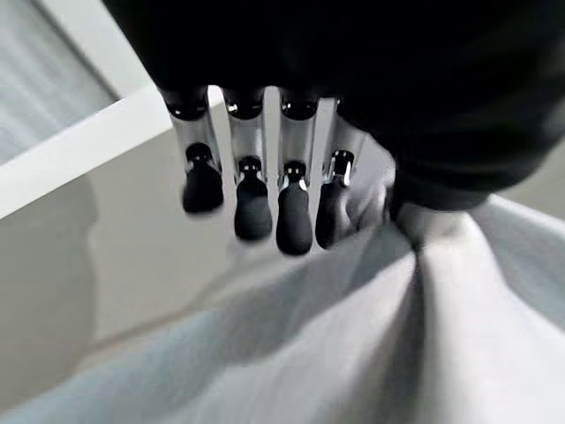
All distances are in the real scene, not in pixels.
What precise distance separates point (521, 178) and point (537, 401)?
5.7 centimetres

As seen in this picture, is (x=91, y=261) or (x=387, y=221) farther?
(x=91, y=261)

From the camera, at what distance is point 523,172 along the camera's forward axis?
0.063 meters

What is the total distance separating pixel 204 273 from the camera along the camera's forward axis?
16.07 inches

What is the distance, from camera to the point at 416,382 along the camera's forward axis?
6.0cm

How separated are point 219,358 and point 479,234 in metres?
0.088

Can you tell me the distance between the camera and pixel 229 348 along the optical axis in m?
0.074

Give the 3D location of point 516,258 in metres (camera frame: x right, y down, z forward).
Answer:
(0.094, 0.013, 0.114)

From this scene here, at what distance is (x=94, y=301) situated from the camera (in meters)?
0.373

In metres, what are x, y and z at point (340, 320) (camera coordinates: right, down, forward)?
(0.013, 0.023, 0.068)

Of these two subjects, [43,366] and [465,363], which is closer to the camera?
[465,363]

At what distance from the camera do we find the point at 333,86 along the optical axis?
0.201 ft

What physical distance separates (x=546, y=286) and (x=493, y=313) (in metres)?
0.053

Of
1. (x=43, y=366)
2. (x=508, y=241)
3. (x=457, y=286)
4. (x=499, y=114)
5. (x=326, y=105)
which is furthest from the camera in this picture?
(x=43, y=366)

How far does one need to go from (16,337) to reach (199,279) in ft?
0.814

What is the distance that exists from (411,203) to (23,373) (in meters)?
0.583

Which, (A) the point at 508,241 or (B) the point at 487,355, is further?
(A) the point at 508,241

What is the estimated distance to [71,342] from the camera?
0.406 m

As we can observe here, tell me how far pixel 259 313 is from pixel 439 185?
61 millimetres

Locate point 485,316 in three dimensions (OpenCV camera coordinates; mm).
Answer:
(50, 23, 71)

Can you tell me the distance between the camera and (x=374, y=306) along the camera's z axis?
0.071m

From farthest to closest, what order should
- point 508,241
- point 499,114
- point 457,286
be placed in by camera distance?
point 508,241, point 457,286, point 499,114

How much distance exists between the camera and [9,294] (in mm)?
323
